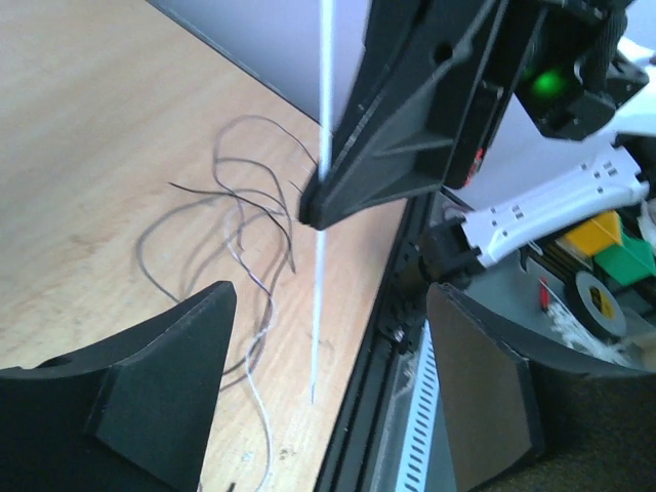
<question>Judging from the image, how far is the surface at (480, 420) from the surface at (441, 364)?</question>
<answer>Looks like 3.4 centimeters.</answer>
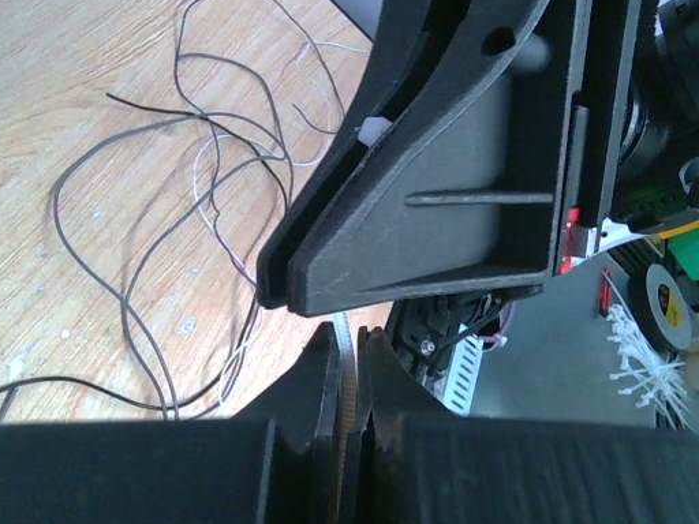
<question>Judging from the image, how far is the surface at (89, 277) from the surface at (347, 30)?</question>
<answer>Looks like 44.0 centimeters.</answer>
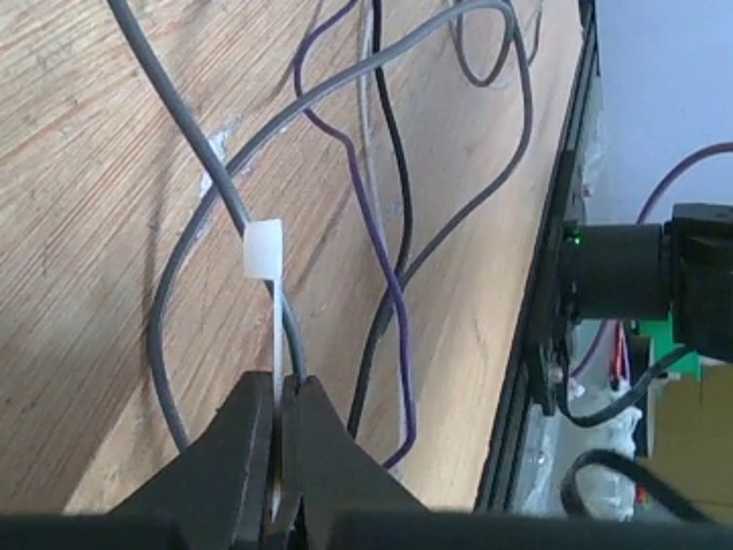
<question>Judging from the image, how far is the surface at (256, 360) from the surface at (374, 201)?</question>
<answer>Looks like 8.7 centimeters.</answer>
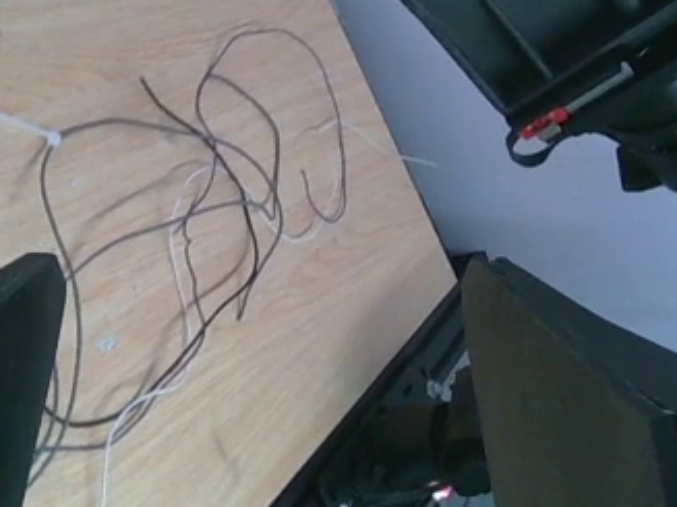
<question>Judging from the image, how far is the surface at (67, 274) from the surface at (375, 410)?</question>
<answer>Looks like 31.9 centimeters.</answer>
